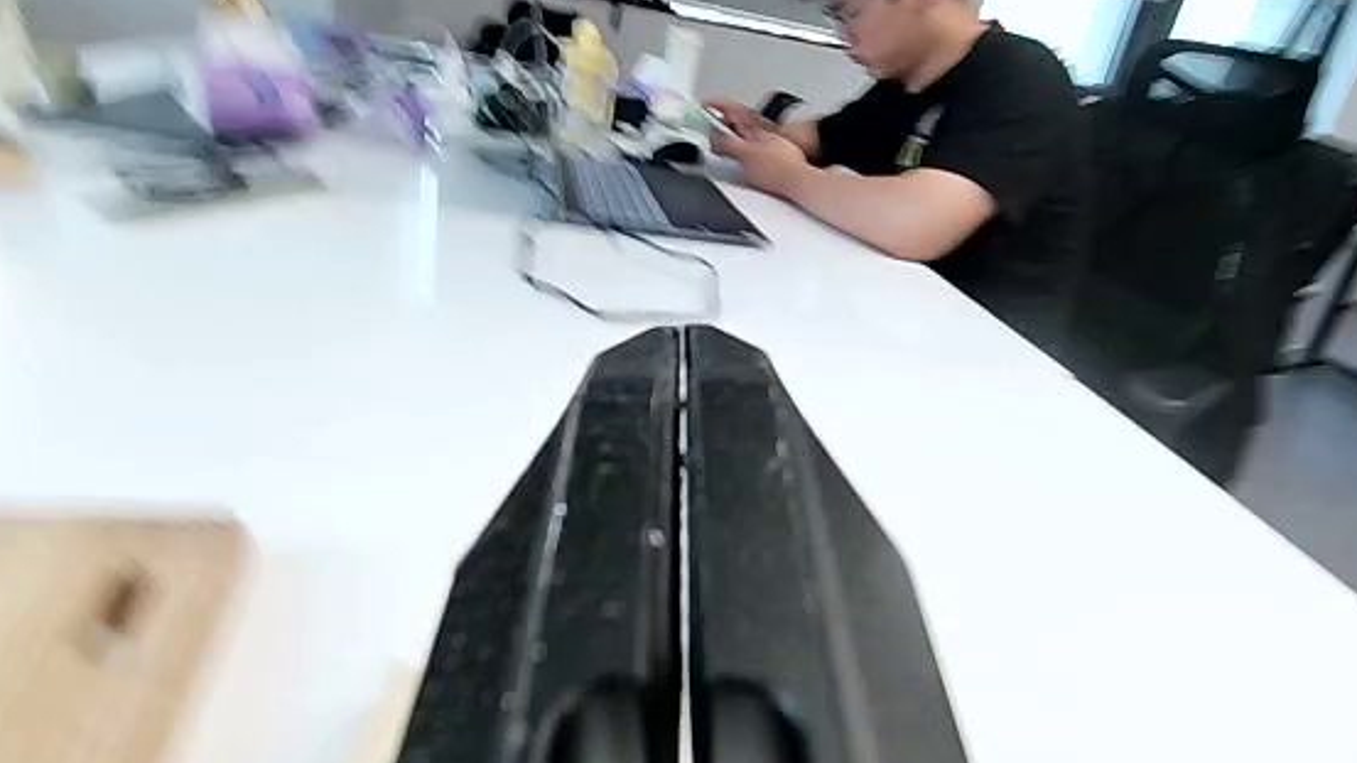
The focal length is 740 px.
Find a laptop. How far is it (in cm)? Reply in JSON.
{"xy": [607, 192], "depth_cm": 91.3}
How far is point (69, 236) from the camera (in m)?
0.550
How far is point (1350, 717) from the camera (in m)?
0.334
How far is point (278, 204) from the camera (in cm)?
69.2
